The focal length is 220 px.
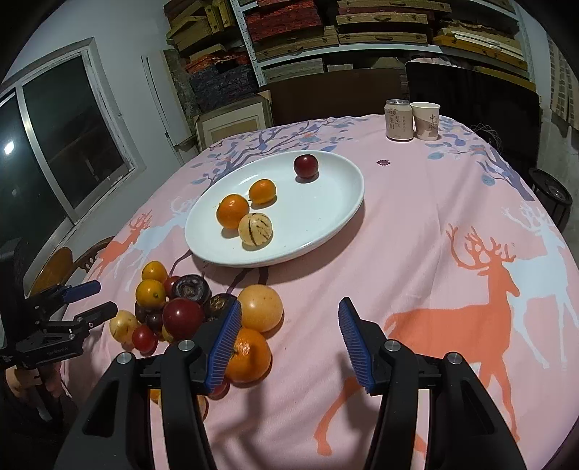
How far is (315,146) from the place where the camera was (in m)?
0.471

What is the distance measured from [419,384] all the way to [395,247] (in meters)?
0.176

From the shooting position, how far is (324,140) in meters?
0.485

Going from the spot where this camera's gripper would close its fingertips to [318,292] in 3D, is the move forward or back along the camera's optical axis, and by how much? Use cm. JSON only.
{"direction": "forward", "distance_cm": 7.8}

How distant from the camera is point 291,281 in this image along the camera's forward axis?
0.226 meters

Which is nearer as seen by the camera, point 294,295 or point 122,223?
point 294,295

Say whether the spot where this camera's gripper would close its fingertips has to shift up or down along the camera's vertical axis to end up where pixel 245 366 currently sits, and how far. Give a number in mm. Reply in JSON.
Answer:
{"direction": "down", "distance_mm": 50}

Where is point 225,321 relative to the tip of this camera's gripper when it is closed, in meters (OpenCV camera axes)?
(-0.030, -0.003, -0.036)

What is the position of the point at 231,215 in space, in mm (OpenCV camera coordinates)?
(-76, -40, 277)

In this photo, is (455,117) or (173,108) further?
(173,108)

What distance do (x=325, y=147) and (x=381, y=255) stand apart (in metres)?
0.330

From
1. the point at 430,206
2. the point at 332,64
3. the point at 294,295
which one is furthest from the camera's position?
the point at 332,64

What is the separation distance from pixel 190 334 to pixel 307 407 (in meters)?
0.111

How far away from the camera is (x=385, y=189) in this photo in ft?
0.977

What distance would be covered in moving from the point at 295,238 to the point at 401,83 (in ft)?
4.266

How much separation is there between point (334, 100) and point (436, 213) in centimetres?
122.8

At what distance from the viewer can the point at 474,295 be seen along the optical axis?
0.152m

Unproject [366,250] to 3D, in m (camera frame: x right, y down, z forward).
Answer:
(0.080, 0.004, 0.228)

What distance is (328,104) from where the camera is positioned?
114.7 centimetres

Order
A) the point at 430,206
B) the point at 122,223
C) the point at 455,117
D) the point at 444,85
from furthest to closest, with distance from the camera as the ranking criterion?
1. the point at 122,223
2. the point at 455,117
3. the point at 444,85
4. the point at 430,206

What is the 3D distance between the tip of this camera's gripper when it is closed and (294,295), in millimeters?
84

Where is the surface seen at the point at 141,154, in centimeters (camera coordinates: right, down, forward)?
(-100.5, -62.0, 115.5)

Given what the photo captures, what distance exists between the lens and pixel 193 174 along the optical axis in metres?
0.542

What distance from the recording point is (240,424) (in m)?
0.129

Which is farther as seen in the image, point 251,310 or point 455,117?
point 455,117

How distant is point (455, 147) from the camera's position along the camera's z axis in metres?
0.340

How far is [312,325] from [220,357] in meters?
0.117
